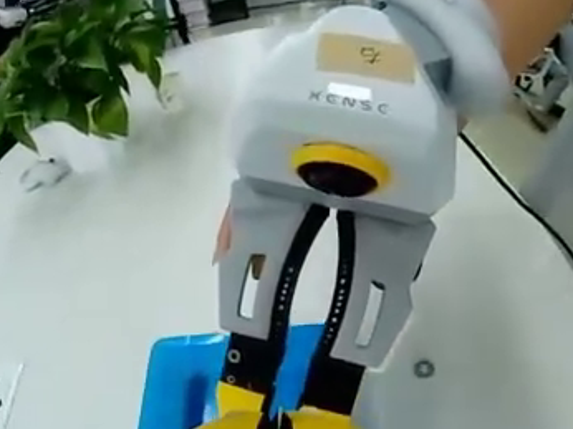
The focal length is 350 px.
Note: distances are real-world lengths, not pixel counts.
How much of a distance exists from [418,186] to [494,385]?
0.206 m

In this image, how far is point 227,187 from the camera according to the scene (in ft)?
1.453

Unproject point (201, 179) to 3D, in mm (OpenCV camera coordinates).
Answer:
(-117, -49, 471)

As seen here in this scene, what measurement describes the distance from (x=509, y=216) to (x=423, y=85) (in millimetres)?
333

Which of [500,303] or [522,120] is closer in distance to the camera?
[500,303]

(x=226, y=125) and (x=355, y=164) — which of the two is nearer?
(x=355, y=164)

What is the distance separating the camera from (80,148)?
0.546 metres

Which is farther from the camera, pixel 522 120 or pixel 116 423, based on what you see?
pixel 522 120

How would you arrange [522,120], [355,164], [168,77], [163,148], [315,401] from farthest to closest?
[522,120], [168,77], [163,148], [315,401], [355,164]

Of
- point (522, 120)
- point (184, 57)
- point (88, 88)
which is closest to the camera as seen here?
point (88, 88)

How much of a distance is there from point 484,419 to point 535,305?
0.397ft

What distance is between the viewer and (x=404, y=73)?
0.264ft

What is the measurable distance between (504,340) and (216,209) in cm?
33.5

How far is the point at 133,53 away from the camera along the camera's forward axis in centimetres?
47.0

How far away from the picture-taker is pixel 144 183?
49.3 cm

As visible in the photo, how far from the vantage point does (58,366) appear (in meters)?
0.259

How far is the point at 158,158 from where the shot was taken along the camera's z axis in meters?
0.550

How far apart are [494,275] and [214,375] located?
0.260m

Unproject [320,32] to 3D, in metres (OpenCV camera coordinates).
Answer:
(0.010, -0.050, 0.086)

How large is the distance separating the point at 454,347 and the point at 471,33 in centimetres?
23.0

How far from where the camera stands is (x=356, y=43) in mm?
84

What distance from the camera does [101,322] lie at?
298 millimetres

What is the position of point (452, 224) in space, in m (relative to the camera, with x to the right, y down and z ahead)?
(0.174, 0.007, 0.336)
